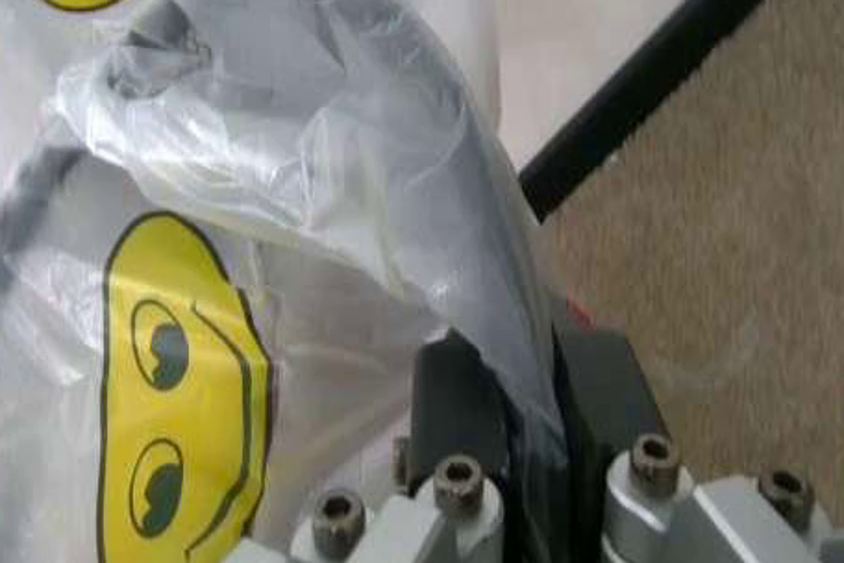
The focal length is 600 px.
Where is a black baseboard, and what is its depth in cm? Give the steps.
Location: (683, 56)
Edge pixels: (680, 7), (717, 44)
Size in the image = √((717 - 680)² + (44 - 7)²) = 52 px
True size ≈ 4.1 cm
Distance from the camera = focal length × true size / size in the image = 600 × 4.1 / 52 = 47.3 cm
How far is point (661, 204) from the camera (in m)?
0.474
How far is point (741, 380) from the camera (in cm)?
40.2
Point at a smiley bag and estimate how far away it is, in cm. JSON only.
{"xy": [265, 195], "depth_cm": 13.5}
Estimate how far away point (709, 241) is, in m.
0.441
